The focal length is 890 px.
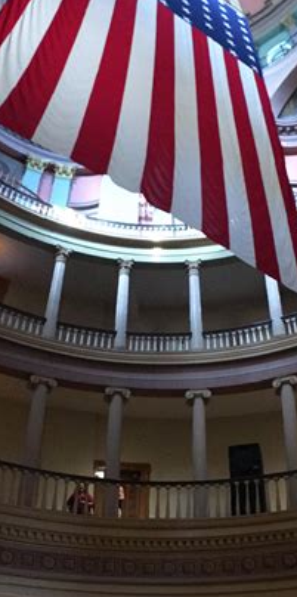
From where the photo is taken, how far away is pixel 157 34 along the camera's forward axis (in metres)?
11.6

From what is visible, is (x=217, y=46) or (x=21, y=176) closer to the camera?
(x=217, y=46)

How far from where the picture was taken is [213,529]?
1654 centimetres

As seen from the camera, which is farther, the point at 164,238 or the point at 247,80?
the point at 164,238

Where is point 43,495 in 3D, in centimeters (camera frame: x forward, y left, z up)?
(1685, 196, -369)

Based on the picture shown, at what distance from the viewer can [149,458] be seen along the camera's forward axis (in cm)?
2179

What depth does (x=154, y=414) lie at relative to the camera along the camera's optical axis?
854 inches

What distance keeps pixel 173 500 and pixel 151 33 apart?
1237 cm

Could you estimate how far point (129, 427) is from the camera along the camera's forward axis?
21.9 meters

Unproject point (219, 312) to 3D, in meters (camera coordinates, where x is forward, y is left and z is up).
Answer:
(23.11, -1.85, -0.36)

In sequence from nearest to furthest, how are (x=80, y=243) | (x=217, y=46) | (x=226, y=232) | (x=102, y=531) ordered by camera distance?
(x=226, y=232) < (x=217, y=46) < (x=102, y=531) < (x=80, y=243)

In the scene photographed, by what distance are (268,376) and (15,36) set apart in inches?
403

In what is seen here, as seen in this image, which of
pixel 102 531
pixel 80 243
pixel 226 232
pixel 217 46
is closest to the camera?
pixel 226 232

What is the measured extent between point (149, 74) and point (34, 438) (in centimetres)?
888

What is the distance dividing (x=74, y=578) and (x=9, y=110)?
30.1ft

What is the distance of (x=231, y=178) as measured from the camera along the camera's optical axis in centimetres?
1079

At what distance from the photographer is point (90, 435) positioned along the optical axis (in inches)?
851

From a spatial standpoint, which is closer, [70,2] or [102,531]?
[70,2]

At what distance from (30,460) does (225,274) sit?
7.24 m

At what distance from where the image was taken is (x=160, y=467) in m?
21.7

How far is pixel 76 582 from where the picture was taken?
1598 cm

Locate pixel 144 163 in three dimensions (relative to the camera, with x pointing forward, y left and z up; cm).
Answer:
(1024, 5, 157)

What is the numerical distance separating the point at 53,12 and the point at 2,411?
11.7 m
